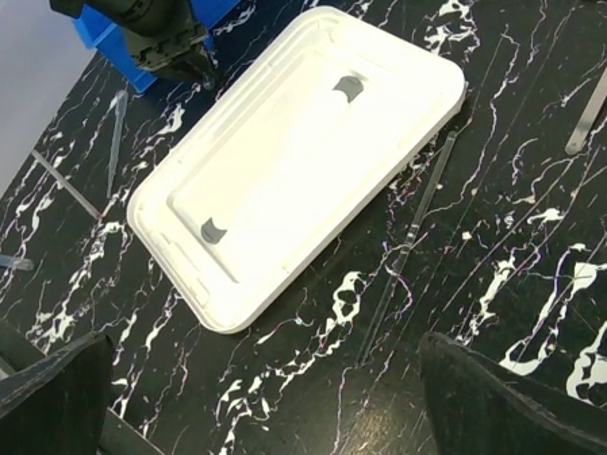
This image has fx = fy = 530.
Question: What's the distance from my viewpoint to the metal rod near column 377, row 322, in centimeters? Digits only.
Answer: 38.8

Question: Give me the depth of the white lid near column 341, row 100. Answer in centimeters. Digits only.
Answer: 48.1

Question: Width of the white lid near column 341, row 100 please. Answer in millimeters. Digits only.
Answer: 293

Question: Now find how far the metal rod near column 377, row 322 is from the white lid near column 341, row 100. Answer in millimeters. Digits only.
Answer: 216

